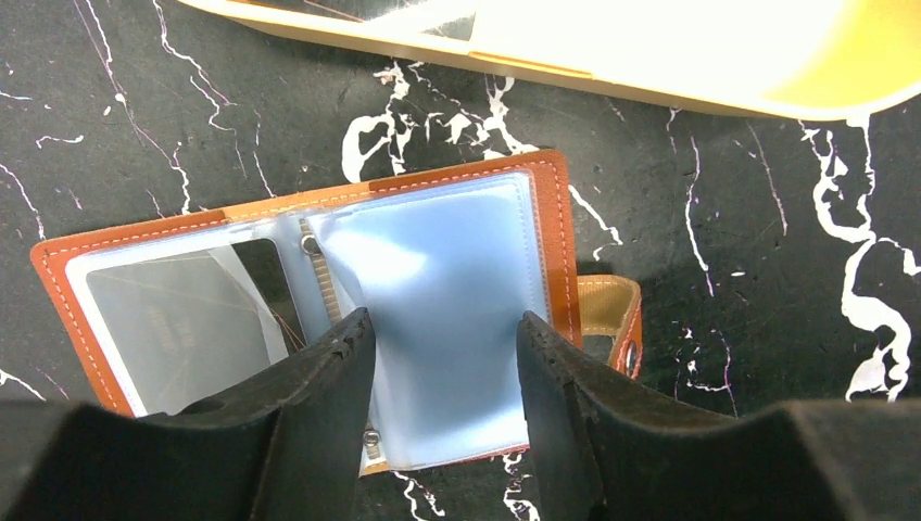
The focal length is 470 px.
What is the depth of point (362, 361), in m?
0.122
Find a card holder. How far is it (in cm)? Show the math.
Position in the image: (193, 295)
Opposite edges: (90, 379), (614, 284)
Apparent size = √((614 - 90)² + (379 - 284)²) = 533 px
True size ≈ 17.7 cm
Distance from the camera = focal length · true size / apparent size = 470 · 17.7 / 533 = 15.6 cm
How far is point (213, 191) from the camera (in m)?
0.138
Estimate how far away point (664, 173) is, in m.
0.144
